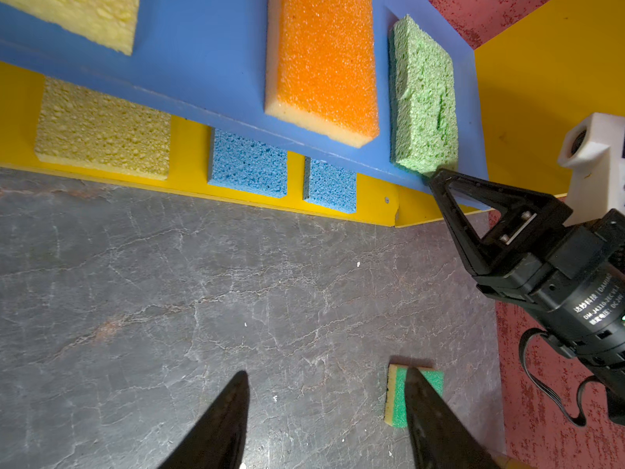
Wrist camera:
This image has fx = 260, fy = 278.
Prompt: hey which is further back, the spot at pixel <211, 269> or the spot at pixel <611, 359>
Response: the spot at pixel <211, 269>

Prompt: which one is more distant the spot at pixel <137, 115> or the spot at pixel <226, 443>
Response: the spot at pixel <137, 115>

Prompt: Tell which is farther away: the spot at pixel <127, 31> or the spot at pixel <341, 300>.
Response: the spot at pixel <341, 300>

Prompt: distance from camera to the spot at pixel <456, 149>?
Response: 9.0 inches

